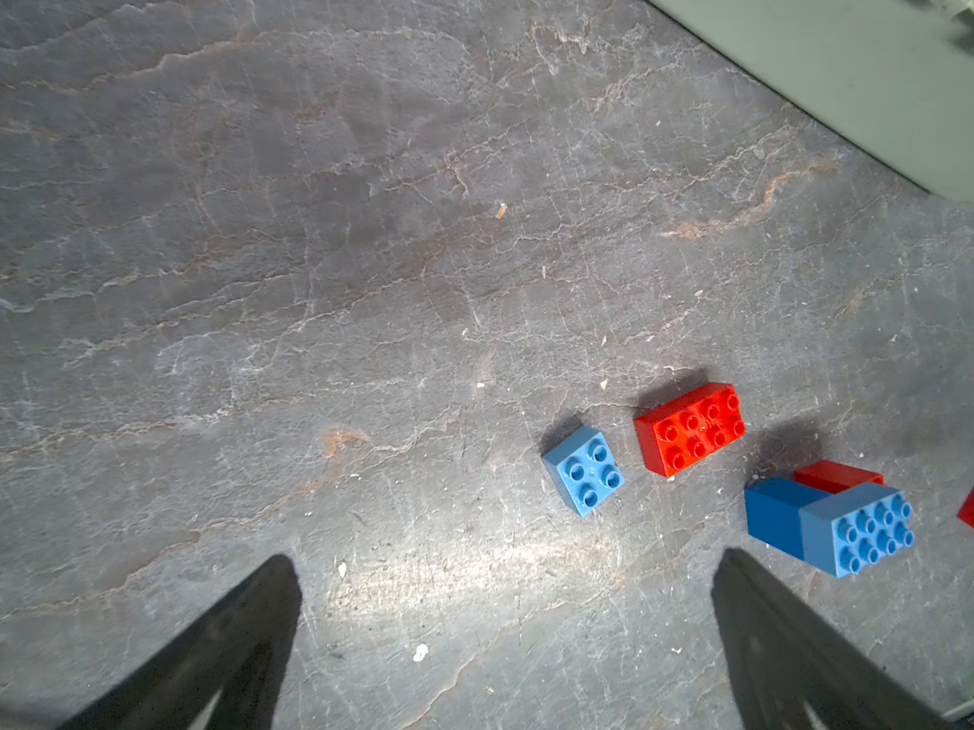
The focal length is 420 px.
> How far is it from the fingertips to the light-blue lego brick @ [582, 466]? In inches, please. Roughly is fine. Number only.
5
> How far is the blue brick @ [778, 497] from where the picture was taken? In inches, please. Roughly is fine. Number only.
10
> How much do the fingers need to go left or right to get in line with the blue brick @ [778, 497]? In inches, please. Roughly is fine. Number only. Use signs: + is right.
7
